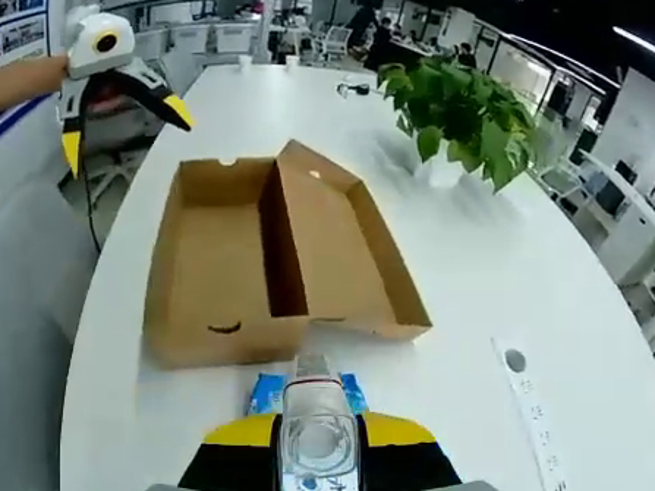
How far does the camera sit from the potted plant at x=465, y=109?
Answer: 50.6 cm
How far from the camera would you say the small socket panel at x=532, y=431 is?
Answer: 28.8 cm
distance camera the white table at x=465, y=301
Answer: 43.6 cm
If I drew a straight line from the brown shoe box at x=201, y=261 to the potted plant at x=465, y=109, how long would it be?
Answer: 52.8 cm
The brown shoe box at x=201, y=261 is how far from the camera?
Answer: 40.1 cm
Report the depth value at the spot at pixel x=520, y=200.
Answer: 75.6 cm
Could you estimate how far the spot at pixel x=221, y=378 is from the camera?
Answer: 29.4 cm
